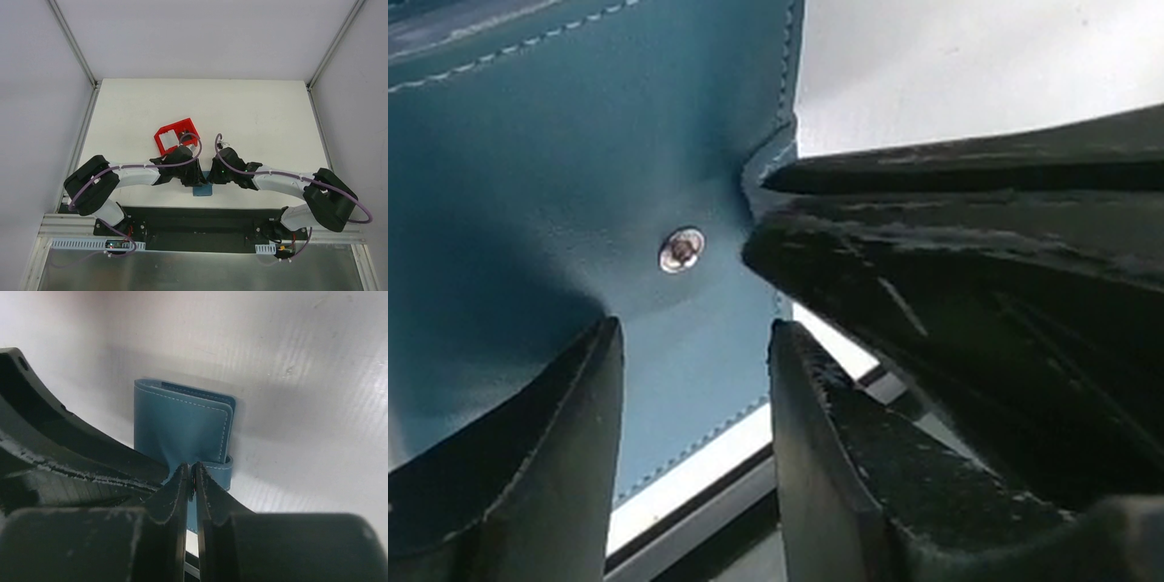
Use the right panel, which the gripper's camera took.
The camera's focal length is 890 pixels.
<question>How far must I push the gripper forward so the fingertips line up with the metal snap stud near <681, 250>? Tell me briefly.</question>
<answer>Estimated 1.5 cm.</answer>
